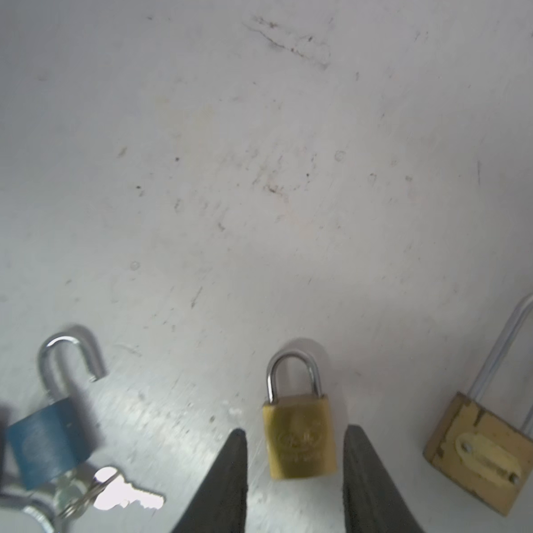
If the photo were rotated a quarter turn clockwise, would the brass padlock at [487, 455] end up nearer the top or bottom?
a) top b) bottom
b) bottom
With zero at the image's left edge, would a horizontal ruler reading at the small blue padlock at [48, 440] exceed one at the brass padlock at [487, 455]?
a) yes b) no
b) no
To move the small blue padlock at [48, 440] farther from the frame's centre, would a right or left pan of the camera help?
a) left b) right
b) right
